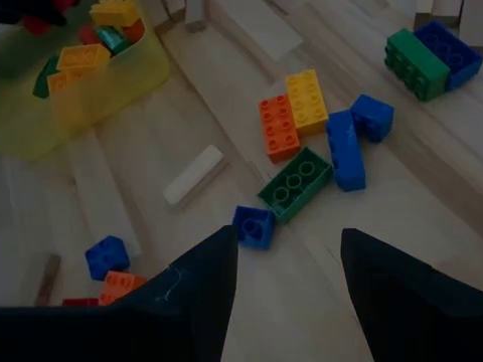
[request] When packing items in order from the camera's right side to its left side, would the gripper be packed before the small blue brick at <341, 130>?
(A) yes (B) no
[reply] B
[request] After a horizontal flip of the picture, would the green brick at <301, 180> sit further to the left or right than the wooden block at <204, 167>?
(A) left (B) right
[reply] A
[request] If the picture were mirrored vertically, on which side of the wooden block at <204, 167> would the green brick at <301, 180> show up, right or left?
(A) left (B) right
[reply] B
